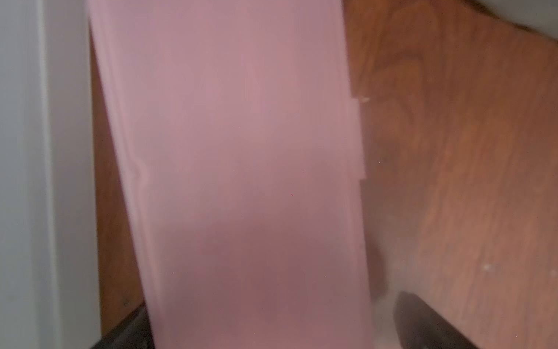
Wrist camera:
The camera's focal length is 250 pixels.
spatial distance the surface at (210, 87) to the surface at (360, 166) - 0.060 meters
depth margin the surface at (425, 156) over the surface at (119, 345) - 0.027 meters
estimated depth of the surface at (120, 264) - 0.098 meters
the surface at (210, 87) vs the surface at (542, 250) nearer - the surface at (210, 87)
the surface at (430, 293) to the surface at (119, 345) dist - 0.113 meters
